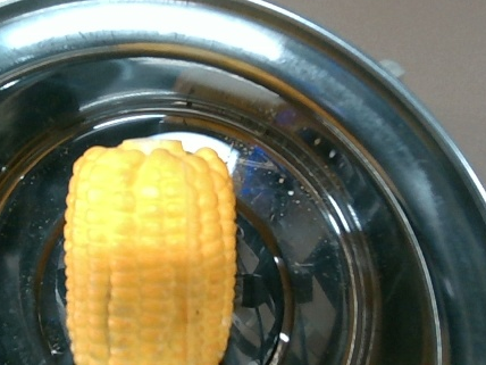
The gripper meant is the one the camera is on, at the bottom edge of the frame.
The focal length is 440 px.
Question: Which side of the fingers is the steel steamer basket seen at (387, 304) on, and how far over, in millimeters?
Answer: Right: 91 millimeters

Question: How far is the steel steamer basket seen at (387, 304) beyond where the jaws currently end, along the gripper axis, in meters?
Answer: ~0.011 meters

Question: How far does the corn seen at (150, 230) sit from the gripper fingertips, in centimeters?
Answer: ~7.2 centimeters

